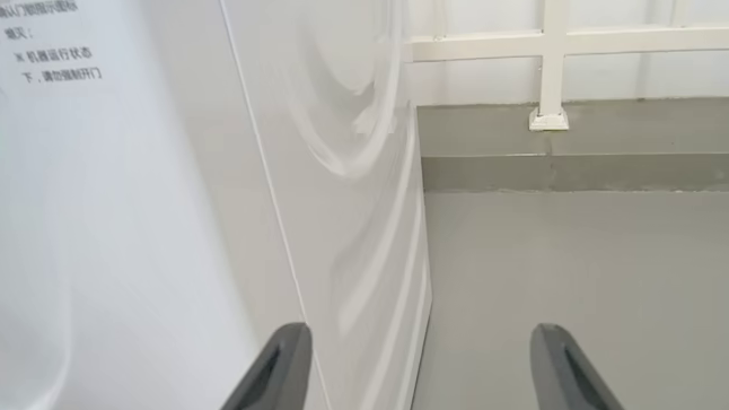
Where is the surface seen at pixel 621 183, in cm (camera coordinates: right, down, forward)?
(42.6, -3.6, 89.3)

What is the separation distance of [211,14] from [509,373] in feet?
1.74

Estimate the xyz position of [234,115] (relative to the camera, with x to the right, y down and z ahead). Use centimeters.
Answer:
(-5.1, -3.5, 22.4)

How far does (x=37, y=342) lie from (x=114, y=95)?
18.2 cm

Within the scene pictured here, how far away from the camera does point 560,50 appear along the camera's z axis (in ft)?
3.00

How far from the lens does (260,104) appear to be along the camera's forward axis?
9.55 inches

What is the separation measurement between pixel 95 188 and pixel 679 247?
77.6cm

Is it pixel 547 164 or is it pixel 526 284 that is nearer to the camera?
pixel 526 284

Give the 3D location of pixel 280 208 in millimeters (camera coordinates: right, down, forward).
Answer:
(-40, 2, 262)

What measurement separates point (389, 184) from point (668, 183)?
625 millimetres

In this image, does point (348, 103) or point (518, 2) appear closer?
point (348, 103)

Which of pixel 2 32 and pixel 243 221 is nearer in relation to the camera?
pixel 2 32

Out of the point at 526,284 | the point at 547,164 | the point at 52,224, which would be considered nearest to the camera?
the point at 52,224

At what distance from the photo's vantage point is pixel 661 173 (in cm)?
87.3

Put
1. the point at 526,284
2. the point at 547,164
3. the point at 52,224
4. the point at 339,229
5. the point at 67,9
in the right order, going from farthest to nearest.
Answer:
the point at 547,164
the point at 526,284
the point at 339,229
the point at 52,224
the point at 67,9

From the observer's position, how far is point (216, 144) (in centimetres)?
21.1

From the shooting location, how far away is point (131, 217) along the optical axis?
211mm

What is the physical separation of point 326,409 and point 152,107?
21.0 centimetres

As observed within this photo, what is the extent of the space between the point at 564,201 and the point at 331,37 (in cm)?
66.0

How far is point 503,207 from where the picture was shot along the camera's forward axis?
35.15 inches

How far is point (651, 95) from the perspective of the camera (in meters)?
1.02

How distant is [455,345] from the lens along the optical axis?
0.66 m

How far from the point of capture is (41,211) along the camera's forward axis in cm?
24.4
